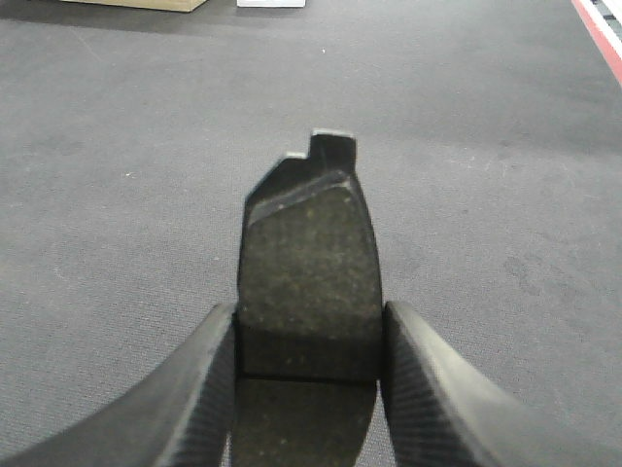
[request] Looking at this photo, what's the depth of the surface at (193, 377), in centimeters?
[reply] Roughly 8.3cm
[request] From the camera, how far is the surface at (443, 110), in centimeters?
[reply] Roughly 66.1cm
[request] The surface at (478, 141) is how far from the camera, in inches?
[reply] Roughly 23.6in
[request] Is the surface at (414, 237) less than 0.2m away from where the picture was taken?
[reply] No
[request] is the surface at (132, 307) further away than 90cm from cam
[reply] No
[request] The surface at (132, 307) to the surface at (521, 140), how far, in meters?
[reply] Roughly 0.487m
